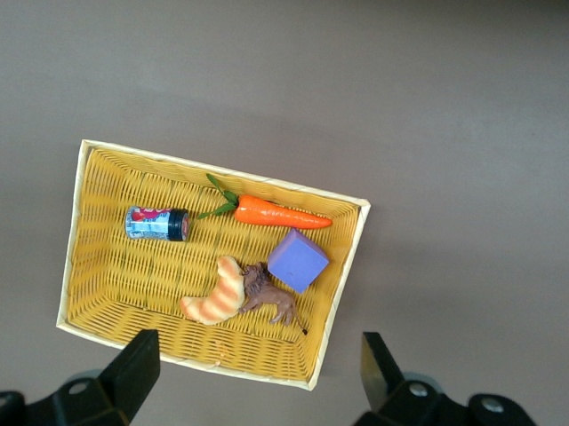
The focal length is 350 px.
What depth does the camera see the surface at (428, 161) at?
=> 20.3 inches
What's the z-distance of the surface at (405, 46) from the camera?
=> 19.3 inches
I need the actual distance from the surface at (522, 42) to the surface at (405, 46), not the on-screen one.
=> 6.6 inches
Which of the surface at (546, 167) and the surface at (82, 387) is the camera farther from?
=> The surface at (546, 167)
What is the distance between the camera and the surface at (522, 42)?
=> 19.3 inches
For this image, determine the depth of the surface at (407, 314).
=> 21.6 inches
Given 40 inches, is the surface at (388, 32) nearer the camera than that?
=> Yes
